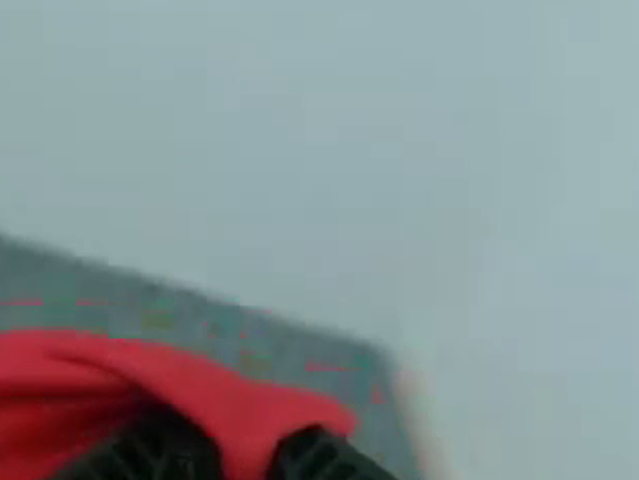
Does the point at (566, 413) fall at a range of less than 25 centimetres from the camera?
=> no
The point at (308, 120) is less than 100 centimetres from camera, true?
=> yes
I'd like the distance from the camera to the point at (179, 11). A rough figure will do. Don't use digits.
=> forty-six centimetres
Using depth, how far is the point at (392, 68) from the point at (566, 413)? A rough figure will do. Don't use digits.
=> twenty-four centimetres
